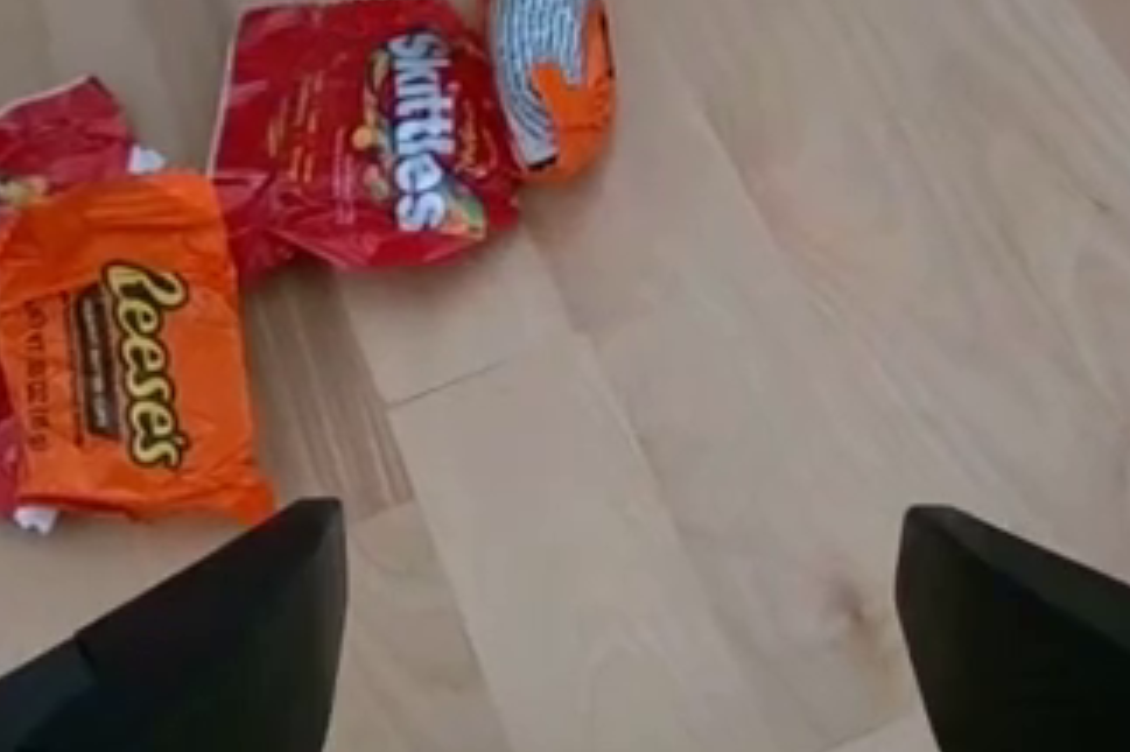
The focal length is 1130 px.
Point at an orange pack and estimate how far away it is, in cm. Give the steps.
Location: (110, 260)
Endpoints: (95, 183), (148, 515)
Size in the image = √((148 - 95)² + (515 - 183)²) = 336 px
True size ≈ 6.9 cm
Distance from the camera = focal length · true size / size in the image = 1130 · 6.9 / 336 = 23.2 cm
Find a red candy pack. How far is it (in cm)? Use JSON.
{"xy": [365, 173], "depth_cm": 24.5}
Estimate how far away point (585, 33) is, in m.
0.25
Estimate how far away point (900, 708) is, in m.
0.21
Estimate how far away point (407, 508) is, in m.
0.23
